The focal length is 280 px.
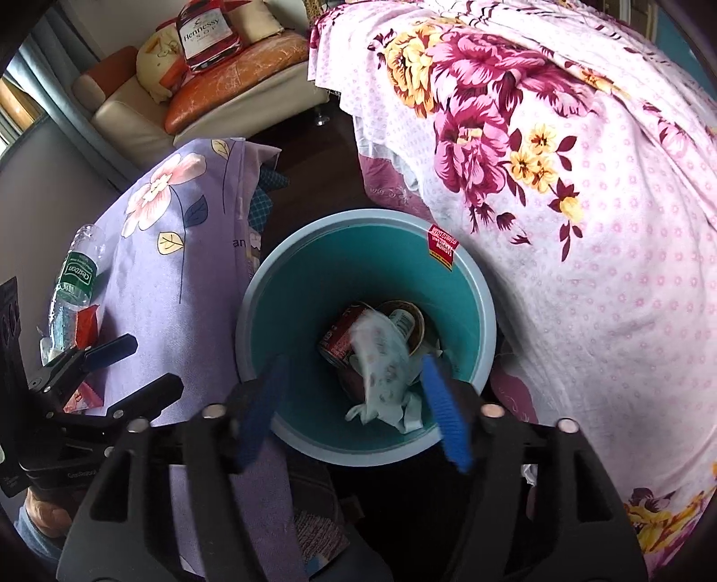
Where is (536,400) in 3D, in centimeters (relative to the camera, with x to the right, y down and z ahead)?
(23.3, 14.3, 27.5)

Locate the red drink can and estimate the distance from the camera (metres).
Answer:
[336, 342], 0.374 metres

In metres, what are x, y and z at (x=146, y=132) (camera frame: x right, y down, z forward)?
(-0.785, -0.594, 0.689)

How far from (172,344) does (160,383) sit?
8.7 cm

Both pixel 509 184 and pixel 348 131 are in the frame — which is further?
pixel 348 131

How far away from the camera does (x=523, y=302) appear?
222 millimetres

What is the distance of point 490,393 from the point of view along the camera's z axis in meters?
0.416

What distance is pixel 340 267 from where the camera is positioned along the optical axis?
327 millimetres

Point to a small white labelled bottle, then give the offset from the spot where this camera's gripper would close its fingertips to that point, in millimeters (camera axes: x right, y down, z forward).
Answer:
[403,320], offset (71, 10, 267)

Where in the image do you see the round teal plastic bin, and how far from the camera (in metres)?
(486, 314), 0.204 metres

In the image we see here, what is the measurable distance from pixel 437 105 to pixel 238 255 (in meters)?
0.278

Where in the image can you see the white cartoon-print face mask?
[381, 358]

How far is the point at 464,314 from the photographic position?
0.855 ft

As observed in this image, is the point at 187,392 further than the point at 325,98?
No

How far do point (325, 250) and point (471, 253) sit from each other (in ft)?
0.515

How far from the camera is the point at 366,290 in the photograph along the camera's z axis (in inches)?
15.39

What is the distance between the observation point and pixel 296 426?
220 millimetres

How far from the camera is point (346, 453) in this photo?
18.9 cm

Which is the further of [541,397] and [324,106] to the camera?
[324,106]

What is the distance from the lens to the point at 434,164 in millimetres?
271

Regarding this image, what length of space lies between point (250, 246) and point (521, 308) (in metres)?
0.335
